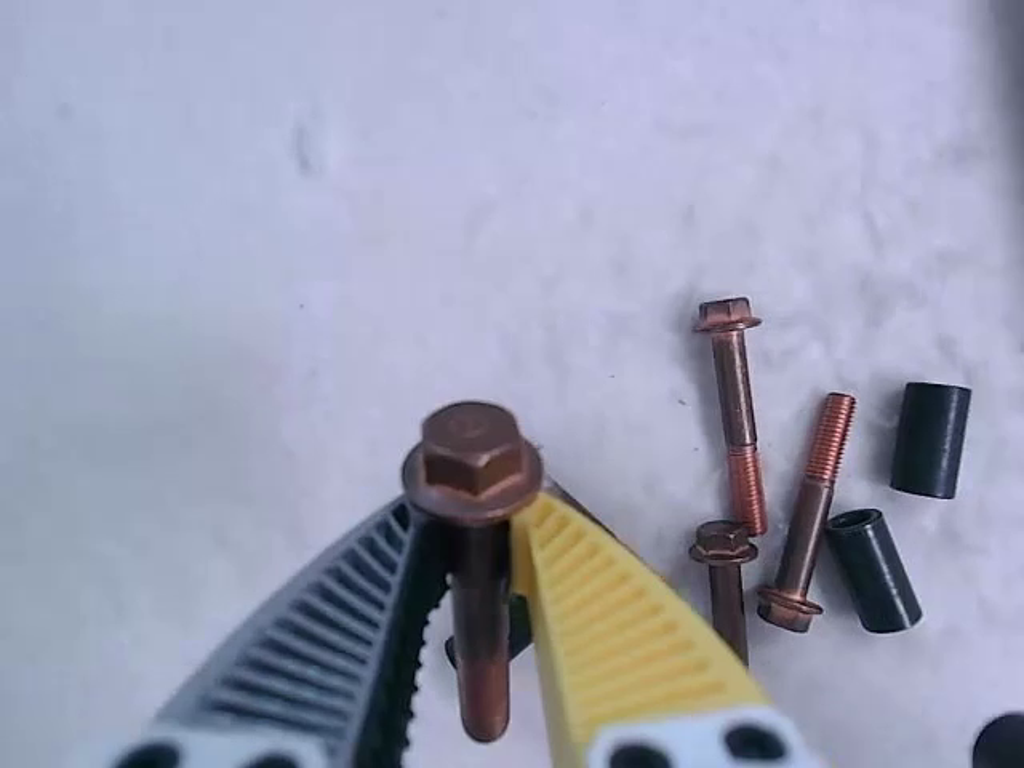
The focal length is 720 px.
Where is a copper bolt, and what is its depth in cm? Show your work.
Pixel: (788, 608)
Edges: (785, 628), (820, 416)
Span in pixels = sqrt((820 - 785)**2 + (628 - 416)**2) = 215 px
True span ~ 6.6 cm
Depth = focal length * true span / span in pixels = 720 * 6.6 / 215 = 22.1 cm
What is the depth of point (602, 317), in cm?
23.3
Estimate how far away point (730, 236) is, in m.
0.23
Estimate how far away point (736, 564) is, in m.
0.22
